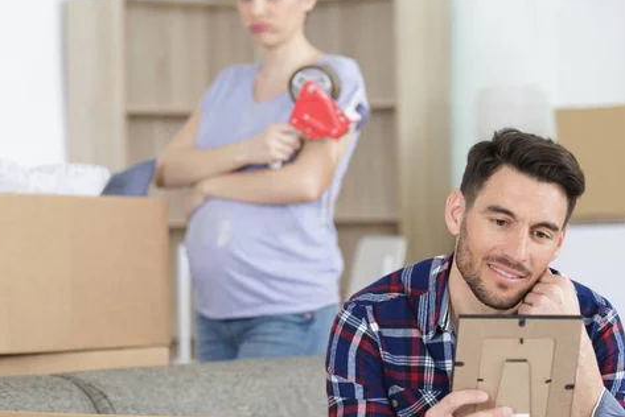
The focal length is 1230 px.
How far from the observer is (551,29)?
5.32m

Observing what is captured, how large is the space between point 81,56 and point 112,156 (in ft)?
1.57

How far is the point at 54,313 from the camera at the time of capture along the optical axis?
7.12 feet

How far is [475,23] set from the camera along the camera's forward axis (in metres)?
5.49

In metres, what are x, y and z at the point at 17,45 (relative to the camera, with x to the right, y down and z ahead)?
(-1.29, -0.71, 5.34)

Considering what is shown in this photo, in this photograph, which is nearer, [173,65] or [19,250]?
[19,250]

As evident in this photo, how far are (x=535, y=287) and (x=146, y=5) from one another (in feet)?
13.9

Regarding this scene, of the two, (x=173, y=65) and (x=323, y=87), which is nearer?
(x=323, y=87)

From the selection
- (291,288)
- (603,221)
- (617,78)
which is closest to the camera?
(291,288)

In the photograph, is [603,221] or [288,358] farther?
[603,221]

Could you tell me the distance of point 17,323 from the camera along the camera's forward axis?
6.93 ft

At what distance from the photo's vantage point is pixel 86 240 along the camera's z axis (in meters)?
2.23

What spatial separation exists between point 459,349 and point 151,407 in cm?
70

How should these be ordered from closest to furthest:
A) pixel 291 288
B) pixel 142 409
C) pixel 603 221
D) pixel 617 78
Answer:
pixel 142 409
pixel 291 288
pixel 603 221
pixel 617 78

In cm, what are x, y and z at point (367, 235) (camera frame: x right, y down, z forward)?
(25, 12, 553)

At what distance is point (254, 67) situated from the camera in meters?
2.65

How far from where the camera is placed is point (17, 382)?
1.88m

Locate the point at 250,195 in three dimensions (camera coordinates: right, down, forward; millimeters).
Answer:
(-125, -25, 2461)

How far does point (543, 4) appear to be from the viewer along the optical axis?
5328mm

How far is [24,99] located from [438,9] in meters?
1.86

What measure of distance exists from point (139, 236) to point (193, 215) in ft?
0.92

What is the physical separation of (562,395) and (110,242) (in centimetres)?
109

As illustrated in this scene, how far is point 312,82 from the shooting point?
8.12 ft
